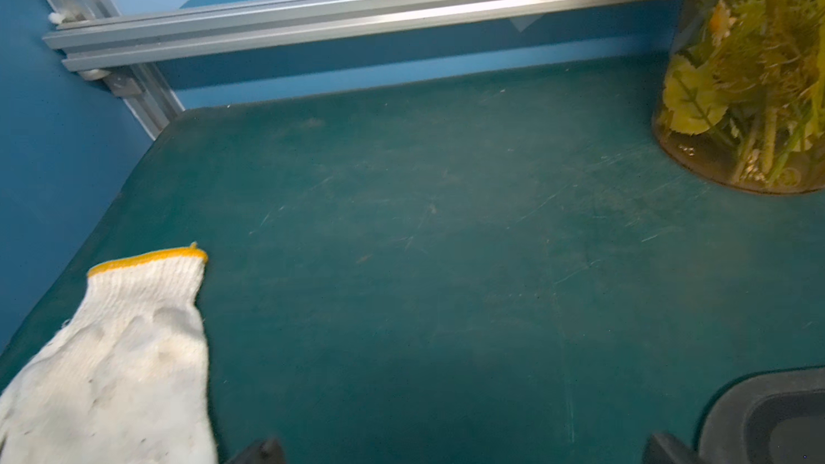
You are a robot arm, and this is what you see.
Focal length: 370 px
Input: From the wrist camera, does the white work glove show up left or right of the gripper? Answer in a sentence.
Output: For the white work glove, it's left.
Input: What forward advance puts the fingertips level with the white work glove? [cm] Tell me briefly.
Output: Approximately 6.4 cm.
